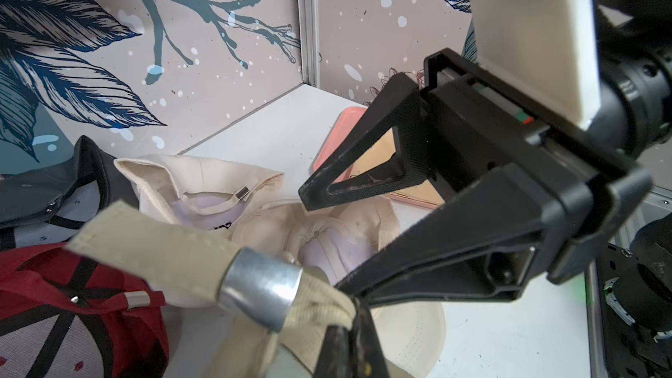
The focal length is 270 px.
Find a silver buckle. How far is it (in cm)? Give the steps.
Location: (259, 288)
Endpoints: (224, 275), (292, 302)
Apparent size = √((292 - 224)² + (302 - 275)²) = 73 px
True size ≈ 2.1 cm
Distance = focal length · true size / apparent size = 270 · 2.1 / 73 = 7.8 cm
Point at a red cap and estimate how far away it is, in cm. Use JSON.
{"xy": [55, 334], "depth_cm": 29.7}
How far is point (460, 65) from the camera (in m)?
0.129
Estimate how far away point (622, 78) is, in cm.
10.7
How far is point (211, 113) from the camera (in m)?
0.648
